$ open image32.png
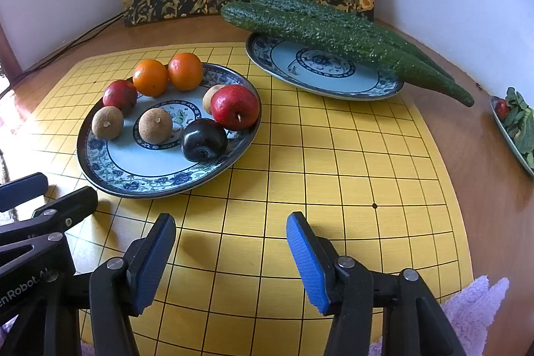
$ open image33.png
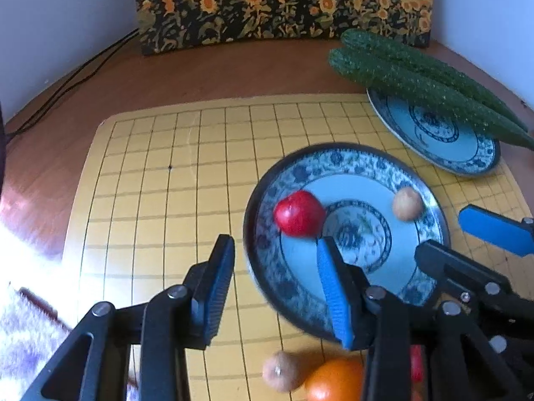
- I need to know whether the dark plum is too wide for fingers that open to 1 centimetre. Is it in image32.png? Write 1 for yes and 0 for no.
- 1
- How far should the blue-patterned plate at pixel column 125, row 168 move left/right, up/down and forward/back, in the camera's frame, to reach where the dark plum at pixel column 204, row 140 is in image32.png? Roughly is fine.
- 6 centimetres to the right, 2 centimetres up, 2 centimetres back
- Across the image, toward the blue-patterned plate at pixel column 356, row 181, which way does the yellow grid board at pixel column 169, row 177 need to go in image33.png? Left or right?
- right
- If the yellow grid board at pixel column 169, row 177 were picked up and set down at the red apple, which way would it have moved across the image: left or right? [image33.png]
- right
